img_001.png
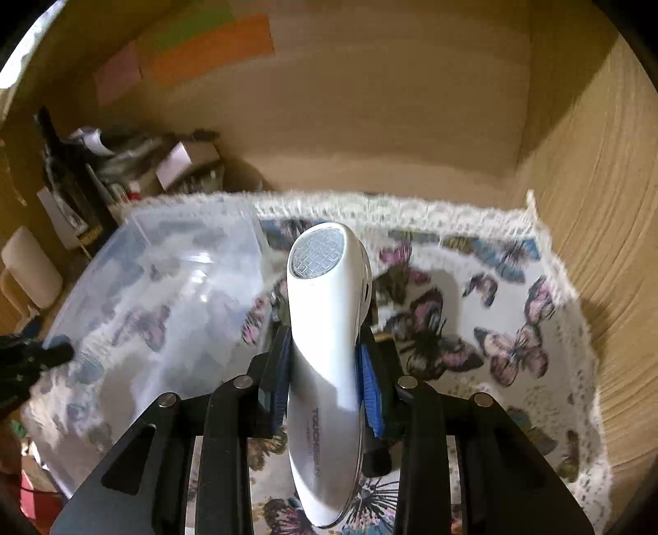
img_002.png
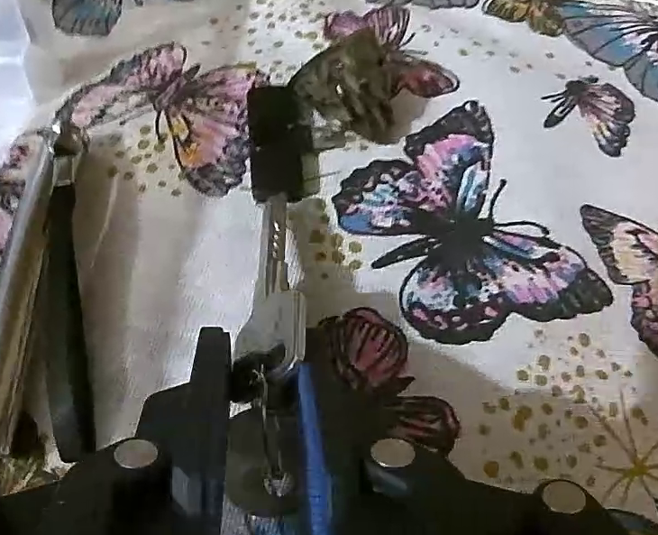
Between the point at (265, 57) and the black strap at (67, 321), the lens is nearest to the black strap at (67, 321).
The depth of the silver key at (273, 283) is 13.1 cm.
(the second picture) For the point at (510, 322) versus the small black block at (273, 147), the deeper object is the small black block at (273, 147).
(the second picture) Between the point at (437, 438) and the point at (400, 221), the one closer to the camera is the point at (437, 438).
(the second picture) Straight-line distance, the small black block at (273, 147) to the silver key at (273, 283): 5.4 cm.
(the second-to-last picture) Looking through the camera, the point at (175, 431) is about 5.2 cm away.
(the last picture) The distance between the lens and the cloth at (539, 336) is 13.9 cm.
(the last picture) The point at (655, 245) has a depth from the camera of 15.3 cm.
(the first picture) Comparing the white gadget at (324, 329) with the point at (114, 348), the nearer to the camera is the white gadget at (324, 329).
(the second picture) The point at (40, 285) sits 13.8 cm from the camera.
